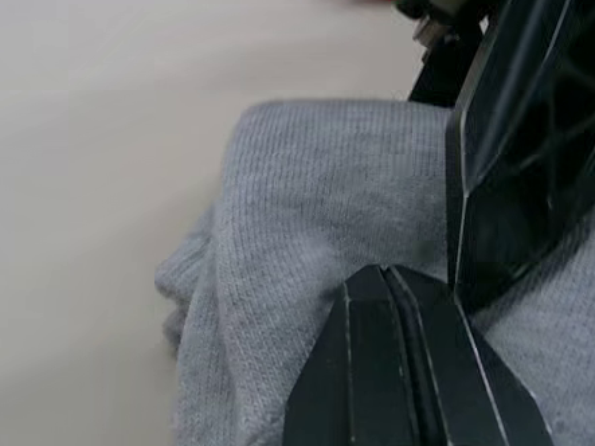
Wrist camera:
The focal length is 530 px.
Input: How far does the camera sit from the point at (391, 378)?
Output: 64 millimetres.
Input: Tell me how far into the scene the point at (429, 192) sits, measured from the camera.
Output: 106 millimetres.
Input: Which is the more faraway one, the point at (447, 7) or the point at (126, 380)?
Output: The point at (447, 7).
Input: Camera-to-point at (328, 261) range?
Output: 100 millimetres.
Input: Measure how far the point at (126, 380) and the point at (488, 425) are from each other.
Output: 75 millimetres.
